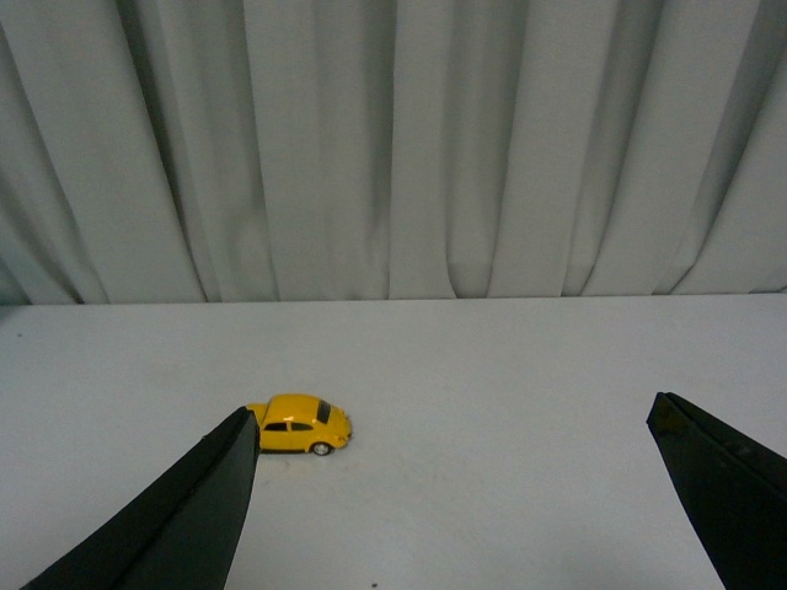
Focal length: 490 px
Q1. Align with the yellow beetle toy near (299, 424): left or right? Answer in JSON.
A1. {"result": "left"}

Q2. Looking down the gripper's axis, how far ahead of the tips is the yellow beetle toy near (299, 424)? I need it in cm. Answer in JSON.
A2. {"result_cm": 20.6}

